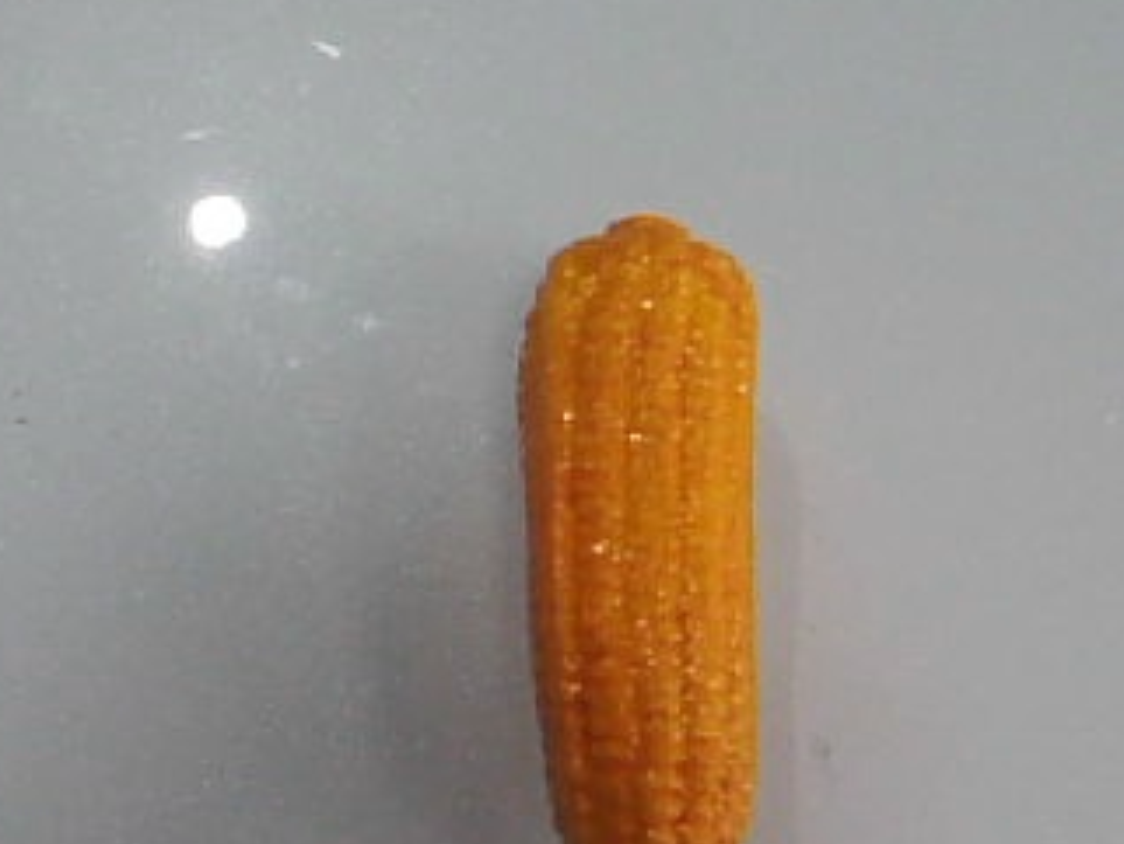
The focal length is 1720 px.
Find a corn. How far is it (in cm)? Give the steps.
Position in the image: (642, 320)
Endpoints: (531, 585), (752, 583)
Apparent size = √((752 − 531)² + (585 − 583)²) = 221 px
Actual size ≈ 4.0 cm
Depth = focal length × actual size / apparent size = 1720 × 4.0 / 221 = 31.1 cm
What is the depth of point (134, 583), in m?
0.357
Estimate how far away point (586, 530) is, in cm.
30.9
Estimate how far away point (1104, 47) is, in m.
0.381
